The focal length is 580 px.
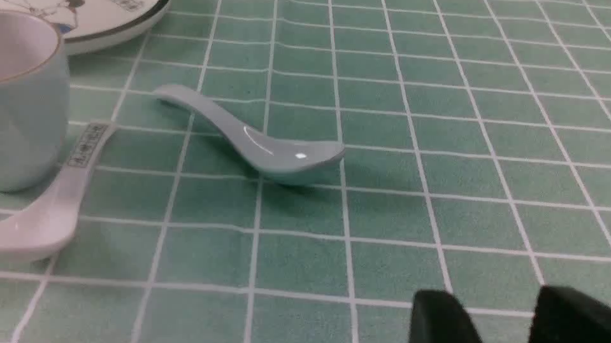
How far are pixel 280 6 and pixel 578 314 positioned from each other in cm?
44.3

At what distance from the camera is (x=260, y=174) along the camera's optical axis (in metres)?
0.343

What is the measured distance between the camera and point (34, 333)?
248 mm

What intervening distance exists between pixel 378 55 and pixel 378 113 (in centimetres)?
7.9

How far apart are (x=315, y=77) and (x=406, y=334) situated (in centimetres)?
21.7

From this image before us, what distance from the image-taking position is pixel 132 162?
33.7 cm

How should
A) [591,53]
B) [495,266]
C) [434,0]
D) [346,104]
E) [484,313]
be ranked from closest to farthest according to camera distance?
[484,313] → [495,266] → [346,104] → [591,53] → [434,0]

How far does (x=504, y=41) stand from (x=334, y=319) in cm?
32.7

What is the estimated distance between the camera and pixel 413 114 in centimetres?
40.5

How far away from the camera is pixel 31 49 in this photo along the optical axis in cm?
30.3

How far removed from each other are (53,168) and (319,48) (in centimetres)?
22.7

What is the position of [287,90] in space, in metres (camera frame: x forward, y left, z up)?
(0.411, 0.013, 0.058)

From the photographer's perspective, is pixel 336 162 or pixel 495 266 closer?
pixel 495 266

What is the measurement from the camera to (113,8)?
1.506ft

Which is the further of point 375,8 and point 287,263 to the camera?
point 375,8

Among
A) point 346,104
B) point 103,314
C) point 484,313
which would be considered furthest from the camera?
point 346,104

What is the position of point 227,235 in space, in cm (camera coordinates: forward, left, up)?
(30.2, 4.1, -3.4)

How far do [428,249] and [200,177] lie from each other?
0.441ft

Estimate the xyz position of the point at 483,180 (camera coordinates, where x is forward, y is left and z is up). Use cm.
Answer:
(35.9, -10.9, -0.6)

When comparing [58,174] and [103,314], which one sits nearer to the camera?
[103,314]

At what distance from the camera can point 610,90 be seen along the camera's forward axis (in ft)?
1.495

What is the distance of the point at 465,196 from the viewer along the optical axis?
0.347 metres

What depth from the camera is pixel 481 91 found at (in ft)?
1.430
